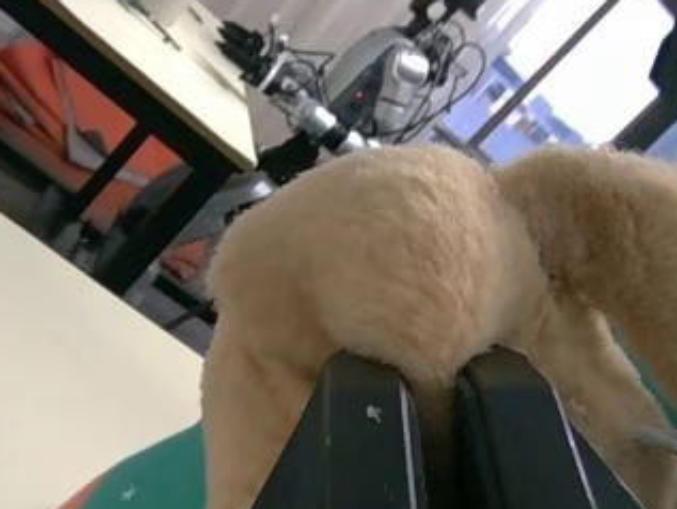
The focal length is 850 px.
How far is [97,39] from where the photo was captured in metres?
1.10

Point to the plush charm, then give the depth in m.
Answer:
(522, 240), 0.103 m

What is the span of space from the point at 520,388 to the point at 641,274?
0.114 feet

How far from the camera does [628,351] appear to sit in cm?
11.0

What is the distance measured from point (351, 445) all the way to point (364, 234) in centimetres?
3.0

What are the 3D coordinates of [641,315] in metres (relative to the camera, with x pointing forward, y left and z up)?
(0.105, -0.038, -0.008)

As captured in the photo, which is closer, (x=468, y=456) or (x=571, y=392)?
(x=468, y=456)

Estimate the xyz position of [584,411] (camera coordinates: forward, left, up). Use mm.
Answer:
(105, -31, -20)

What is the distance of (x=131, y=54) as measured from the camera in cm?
115.2

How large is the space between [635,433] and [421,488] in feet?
0.17

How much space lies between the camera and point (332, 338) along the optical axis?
0.301 ft

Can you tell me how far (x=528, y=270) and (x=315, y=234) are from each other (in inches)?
1.06

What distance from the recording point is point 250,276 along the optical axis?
3.98 inches

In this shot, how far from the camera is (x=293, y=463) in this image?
7.1cm

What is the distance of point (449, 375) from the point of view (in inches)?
3.33

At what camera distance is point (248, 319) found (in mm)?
102
